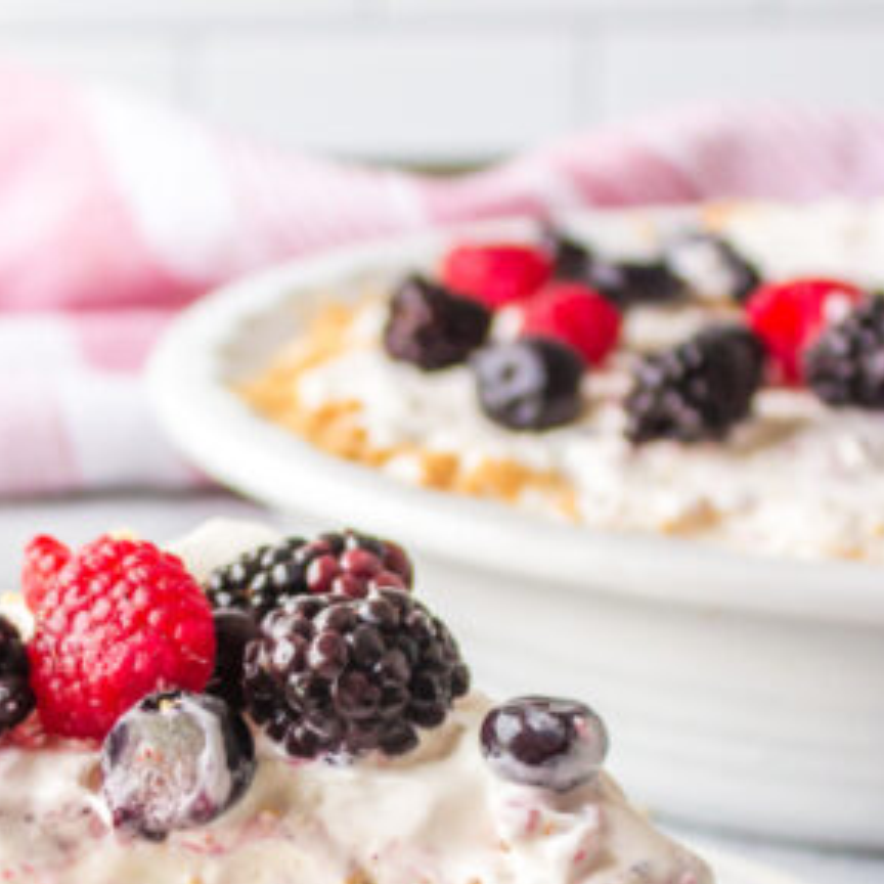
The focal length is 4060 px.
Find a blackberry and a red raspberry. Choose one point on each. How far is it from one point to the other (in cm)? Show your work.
Blackberry: pixel (351, 673), depth ≈ 47.2 cm
Red raspberry: pixel (118, 636), depth ≈ 47.7 cm
Difference across the image ≈ 2.8 cm
Depth difference = 47.7 - 47.2 = 0.5 cm
Total distance = sqrt(difference across the image^2 + depth difference^2) = sqrt(2.8^2 + 0.5^2) = 2.8 cm
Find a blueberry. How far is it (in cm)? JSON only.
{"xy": [176, 762], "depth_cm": 47.1}
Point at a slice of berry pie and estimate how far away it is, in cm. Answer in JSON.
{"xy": [253, 867], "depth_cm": 48.2}
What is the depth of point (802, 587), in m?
0.57
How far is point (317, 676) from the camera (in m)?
0.47
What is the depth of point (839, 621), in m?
0.58
